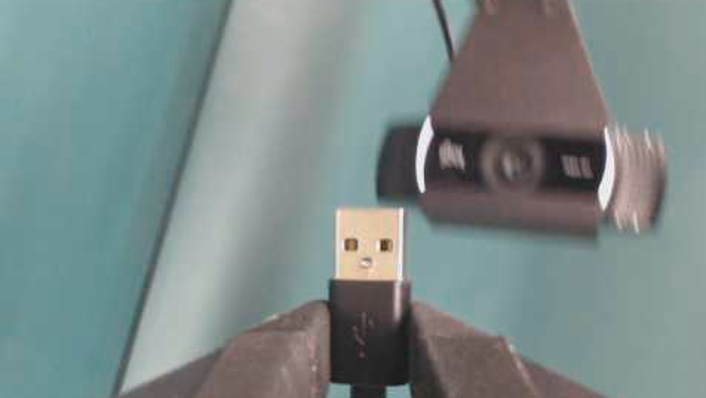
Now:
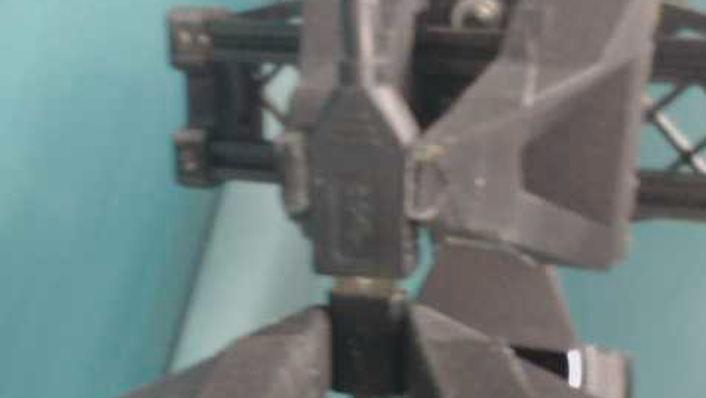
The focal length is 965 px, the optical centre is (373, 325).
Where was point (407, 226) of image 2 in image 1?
moved
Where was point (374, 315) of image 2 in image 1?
moved
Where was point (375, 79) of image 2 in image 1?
out of view
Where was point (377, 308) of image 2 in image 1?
moved
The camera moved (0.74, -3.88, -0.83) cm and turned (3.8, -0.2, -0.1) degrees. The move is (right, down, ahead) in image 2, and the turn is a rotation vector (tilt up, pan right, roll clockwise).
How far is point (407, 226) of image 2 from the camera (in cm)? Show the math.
Same point in image 1: it moved, so can't triangulate
Estimated depth: about 13.4 cm
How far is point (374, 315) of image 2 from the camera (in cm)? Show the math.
Same point in image 1: it moved, so can't triangulate
Estimated depth: about 15.5 cm
